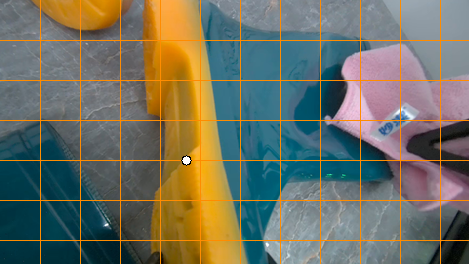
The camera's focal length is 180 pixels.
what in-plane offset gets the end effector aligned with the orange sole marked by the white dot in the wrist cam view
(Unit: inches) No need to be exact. left: 0, then up: 2
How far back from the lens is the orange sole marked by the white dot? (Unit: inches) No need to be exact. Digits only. 3
